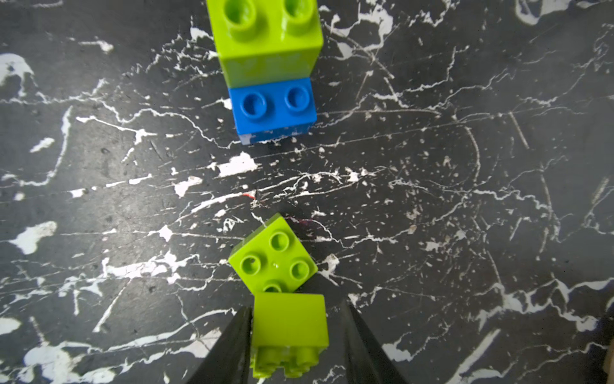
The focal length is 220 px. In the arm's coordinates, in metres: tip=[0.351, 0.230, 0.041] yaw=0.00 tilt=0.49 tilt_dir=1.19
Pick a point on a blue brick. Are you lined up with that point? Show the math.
Blue brick: pixel (273, 108)
Going straight down, the gripper lands at: (299, 317)
Offset right in the picture ≈ -0.013 m
Offset up in the picture ≈ 0.081 m
Picture right, in the arm's axes = (cos(yaw), sin(yaw)) = (cos(0.00), sin(0.00)) = (1.000, 0.000)
Picture up, in the arm's axes = (-sin(yaw), cos(yaw)) = (0.000, 1.000)
Move = offset right * picture right + offset up * picture up = -0.013 * (1.000, 0.000) + 0.081 * (0.000, 1.000) = (-0.013, 0.081) m
Goal = tip + move = (0.351, 0.230) + (-0.013, 0.081) = (0.338, 0.311) m
Distance to move = sqrt((-0.013)^2 + 0.081^2) = 0.082 m
Lined up (within 0.02 m)? 0.082 >= 0.02, so no
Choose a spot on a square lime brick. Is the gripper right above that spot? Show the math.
Square lime brick: pixel (271, 261)
Going straight down, the gripper lands at: (299, 317)
Offset right in the picture ≈ -0.012 m
Offset up in the picture ≈ 0.021 m
Picture right, in the arm's axes = (cos(yaw), sin(yaw)) = (cos(0.00), sin(0.00)) = (1.000, 0.000)
Picture up, in the arm's axes = (-sin(yaw), cos(yaw)) = (0.000, 1.000)
Move = offset right * picture right + offset up * picture up = -0.012 * (1.000, 0.000) + 0.021 * (0.000, 1.000) = (-0.012, 0.021) m
Goal = tip + move = (0.351, 0.230) + (-0.012, 0.021) = (0.339, 0.251) m
Distance to move = sqrt((-0.012)^2 + 0.021^2) = 0.024 m
Lined up (within 0.02 m)? 0.024 >= 0.02, so no
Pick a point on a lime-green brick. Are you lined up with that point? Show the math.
Lime-green brick: pixel (267, 34)
Going straight down, the gripper lands at: (299, 317)
Offset right in the picture ≈ -0.017 m
Offset up in the picture ≈ 0.094 m
Picture right, in the arm's axes = (cos(yaw), sin(yaw)) = (cos(0.00), sin(0.00)) = (1.000, 0.000)
Picture up, in the arm's axes = (-sin(yaw), cos(yaw)) = (0.000, 1.000)
Move = offset right * picture right + offset up * picture up = -0.017 * (1.000, 0.000) + 0.094 * (0.000, 1.000) = (-0.017, 0.094) m
Goal = tip + move = (0.351, 0.230) + (-0.017, 0.094) = (0.334, 0.324) m
Distance to move = sqrt((-0.017)^2 + 0.094^2) = 0.096 m
Lined up (within 0.02 m)? 0.096 >= 0.02, so no
